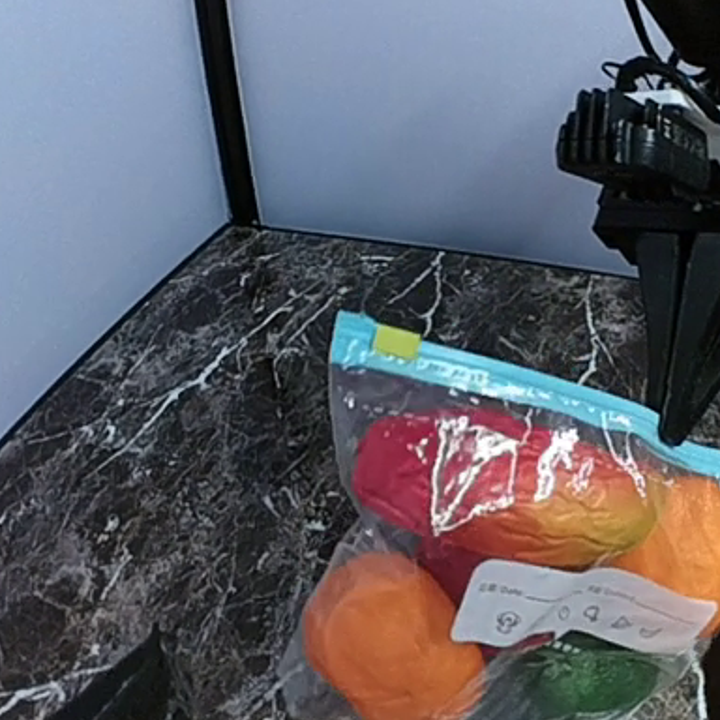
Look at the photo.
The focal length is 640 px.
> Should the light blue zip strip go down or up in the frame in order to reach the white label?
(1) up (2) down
(2)
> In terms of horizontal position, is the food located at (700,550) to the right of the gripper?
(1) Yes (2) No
(1)
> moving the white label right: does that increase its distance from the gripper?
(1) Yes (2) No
(1)
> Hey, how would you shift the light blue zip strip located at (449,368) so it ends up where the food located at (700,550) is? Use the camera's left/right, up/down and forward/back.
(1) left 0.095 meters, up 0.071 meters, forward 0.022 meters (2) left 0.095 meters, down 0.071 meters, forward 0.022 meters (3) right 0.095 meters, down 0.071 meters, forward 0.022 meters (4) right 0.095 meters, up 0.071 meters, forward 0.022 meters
(3)
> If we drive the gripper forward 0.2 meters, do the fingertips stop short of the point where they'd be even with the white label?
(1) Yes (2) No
(2)
